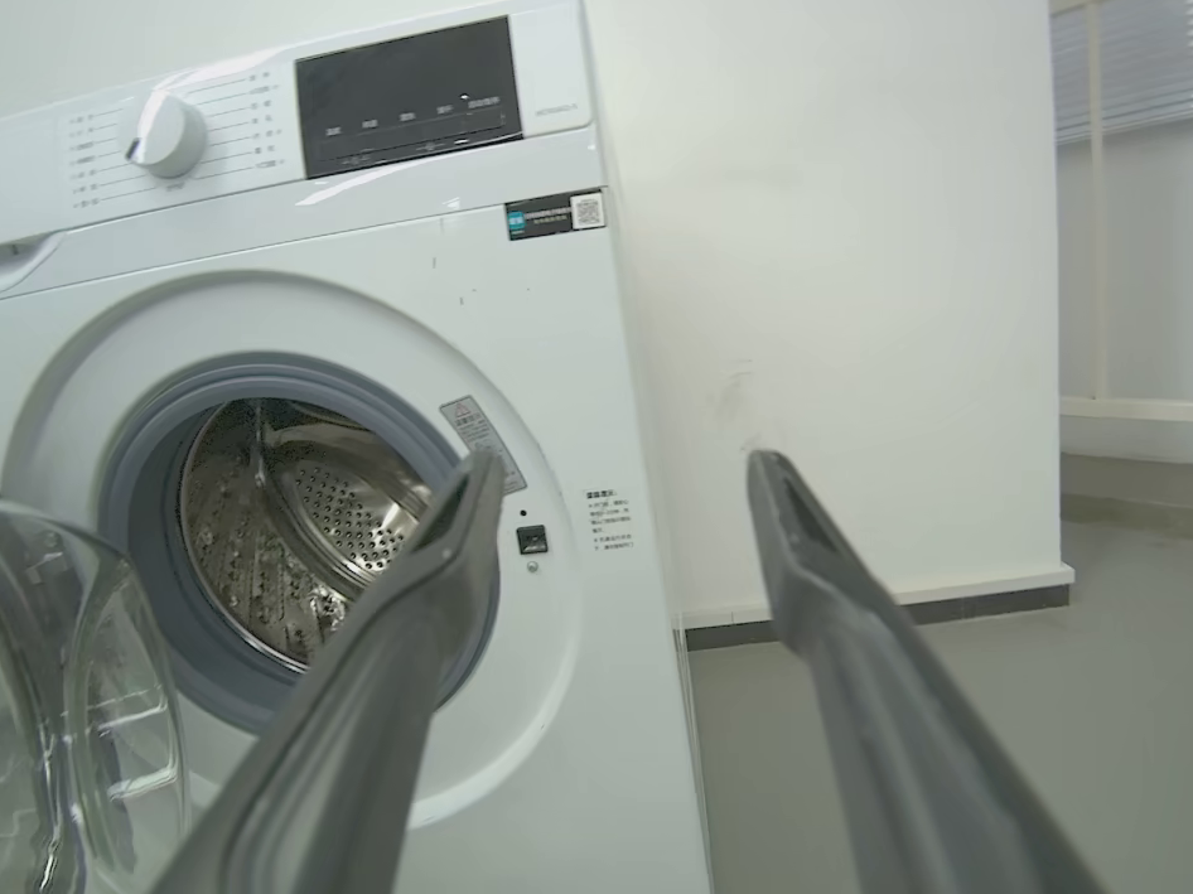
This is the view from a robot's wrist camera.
open gripper how much for the dark display panel? Measure in centimeters. Roughly is fine. Write numbers in words.
Eight centimetres
How long is the dark display panel? Measure in centimeters. Roughly is fine. Write numbers in words.
Fifteen centimetres
For this image, determine the depth of the dark display panel. Measure in centimeters. Roughly is fine. Write numbers in words.
Forty-one centimetres
How far from the camera would you say the dial is? Measure in centimeters. Roughly is fine. Write numbers in words.
Forty-one centimetres
